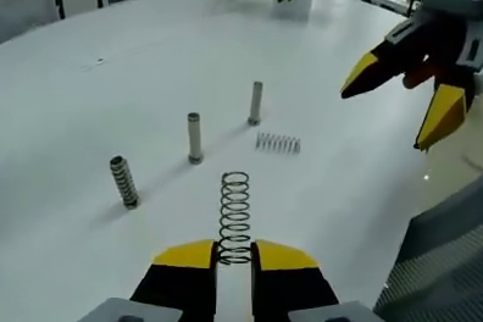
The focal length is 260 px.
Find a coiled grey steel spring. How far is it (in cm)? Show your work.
Location: (276, 143)
Edges: (256, 140), (300, 147)
Apparent size = sqrt((300 - 256)**2 + (147 - 140)**2) = 45 px
Physical size ~ 5.5 cm
Depth = focal length * physical size / apparent size = 260 * 5.5 / 45 = 31.8 cm
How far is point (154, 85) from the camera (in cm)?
40.2
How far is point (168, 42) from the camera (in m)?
0.57
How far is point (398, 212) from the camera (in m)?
0.23
